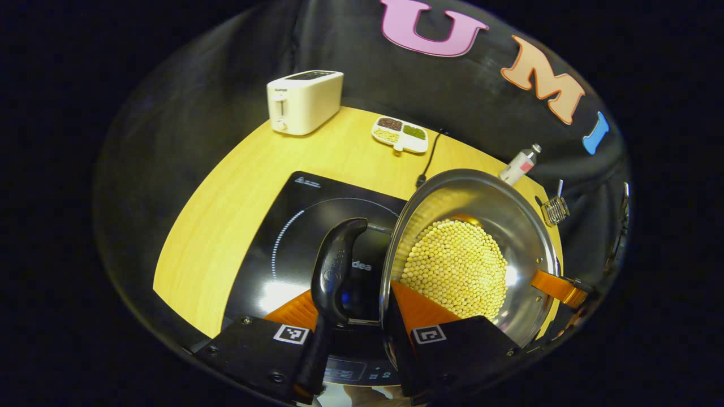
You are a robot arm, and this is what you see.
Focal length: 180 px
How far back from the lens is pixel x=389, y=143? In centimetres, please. 42.5 centimetres.
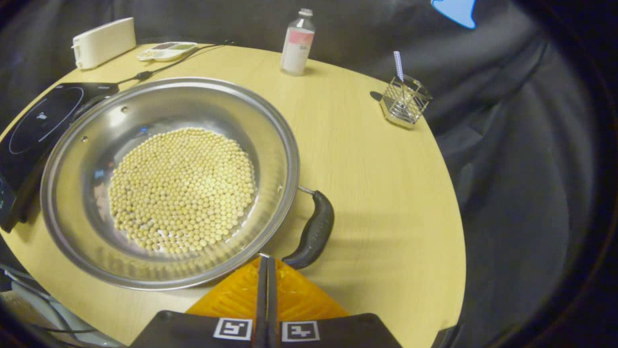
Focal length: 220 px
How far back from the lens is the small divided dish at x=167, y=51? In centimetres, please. 42.9 centimetres.
